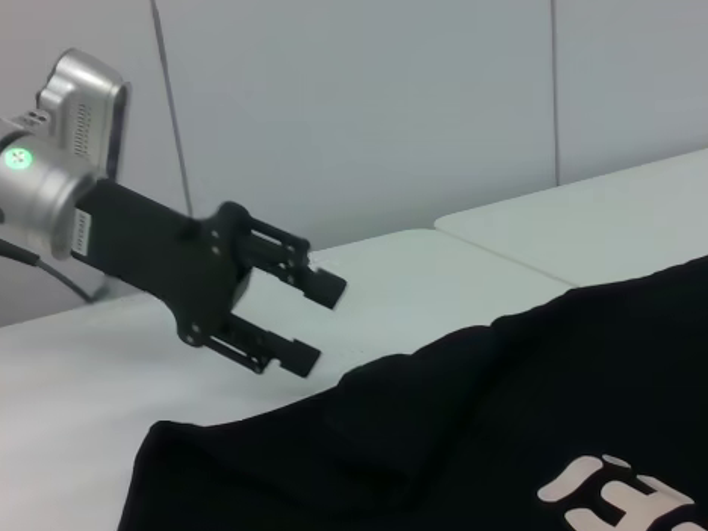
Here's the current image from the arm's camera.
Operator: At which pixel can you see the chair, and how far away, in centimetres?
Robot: I can't spot any chair.
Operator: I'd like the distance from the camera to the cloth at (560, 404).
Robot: 50.4 cm
